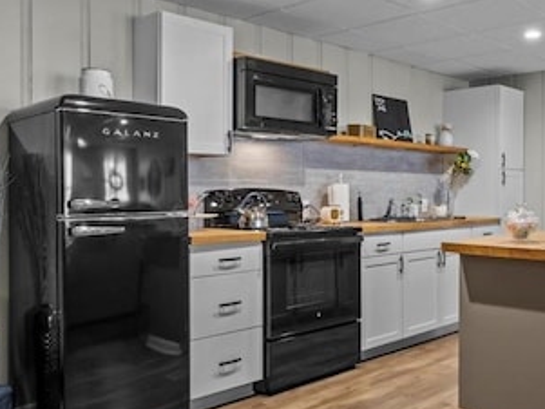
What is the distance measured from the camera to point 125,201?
317cm

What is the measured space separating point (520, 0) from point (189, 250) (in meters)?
2.56

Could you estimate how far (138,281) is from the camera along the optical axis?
3.19 meters

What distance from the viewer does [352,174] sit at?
5229 mm

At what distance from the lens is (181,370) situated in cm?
338

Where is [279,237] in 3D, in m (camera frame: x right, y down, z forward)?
(0.06, 0.21, 3.83)

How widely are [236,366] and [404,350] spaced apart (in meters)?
1.64

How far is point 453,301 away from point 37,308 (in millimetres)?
3348

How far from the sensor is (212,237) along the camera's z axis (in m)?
3.55

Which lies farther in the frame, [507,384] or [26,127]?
[26,127]

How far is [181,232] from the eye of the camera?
11.0 feet

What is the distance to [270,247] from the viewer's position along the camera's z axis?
380cm

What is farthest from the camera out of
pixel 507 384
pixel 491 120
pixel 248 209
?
pixel 491 120

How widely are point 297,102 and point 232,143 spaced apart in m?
0.55

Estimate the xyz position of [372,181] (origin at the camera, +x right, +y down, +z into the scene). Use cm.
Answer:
(90, -20, 539)

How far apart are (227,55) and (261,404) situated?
7.23ft

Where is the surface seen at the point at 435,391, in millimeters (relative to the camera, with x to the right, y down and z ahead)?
(1017, 1173, 3679)

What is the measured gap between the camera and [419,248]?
15.7 feet

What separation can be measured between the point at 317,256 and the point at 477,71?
122 inches

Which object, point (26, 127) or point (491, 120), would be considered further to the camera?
point (491, 120)

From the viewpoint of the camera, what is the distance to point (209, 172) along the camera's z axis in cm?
428

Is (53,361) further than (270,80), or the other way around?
(270,80)

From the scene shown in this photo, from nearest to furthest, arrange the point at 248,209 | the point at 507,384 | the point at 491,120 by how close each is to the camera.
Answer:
the point at 507,384
the point at 248,209
the point at 491,120
